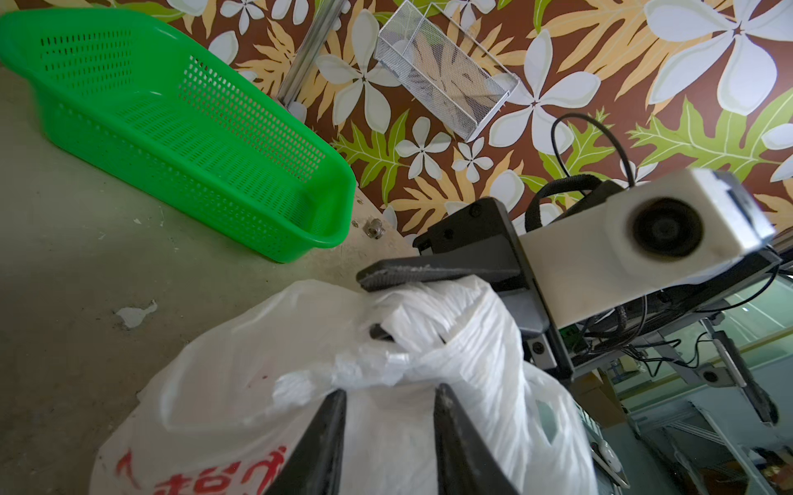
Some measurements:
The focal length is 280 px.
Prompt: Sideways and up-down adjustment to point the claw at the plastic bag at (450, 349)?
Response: Right 1.9 cm, up 1.6 cm.

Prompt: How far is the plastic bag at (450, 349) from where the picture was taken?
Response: ~9.3 cm.

